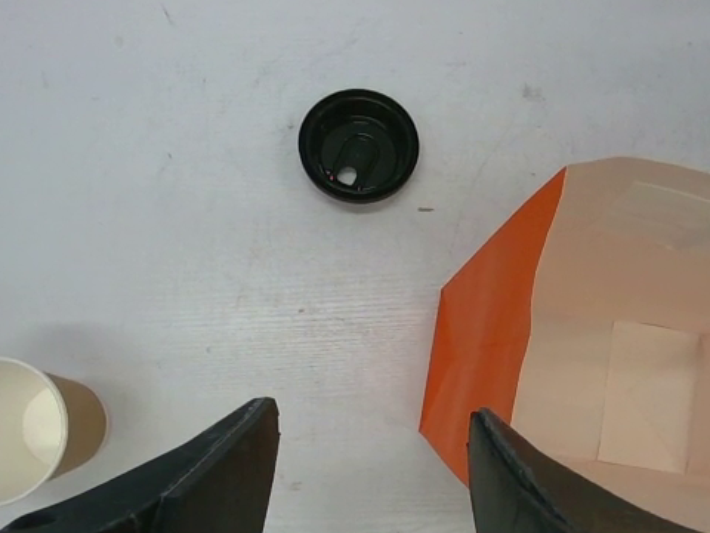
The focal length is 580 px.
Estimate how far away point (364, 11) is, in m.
0.464
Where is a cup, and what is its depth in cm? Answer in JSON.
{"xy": [6, 427], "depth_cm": 40.7}
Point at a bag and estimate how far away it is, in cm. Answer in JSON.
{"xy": [667, 338], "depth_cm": 45.2}
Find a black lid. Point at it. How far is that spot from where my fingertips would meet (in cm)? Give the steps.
Where the fingertips would meet: at (370, 415), depth ~ 14.9 cm
Black lid: at (358, 141), depth ~ 44.8 cm
Ahead = object depth - fingertip depth = 44.8 - 14.9 = 29.9 cm
Right of the fingertips ~ -1.9 cm
Down from the fingertips ~ -17.7 cm
Total distance = sqrt(ahead**2 + right**2 + down**2) = sqrt(29.9**2 + (-1.9)**2 + (-17.7)**2) = 34.8 cm
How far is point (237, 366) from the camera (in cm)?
43.6
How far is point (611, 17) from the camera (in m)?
0.473
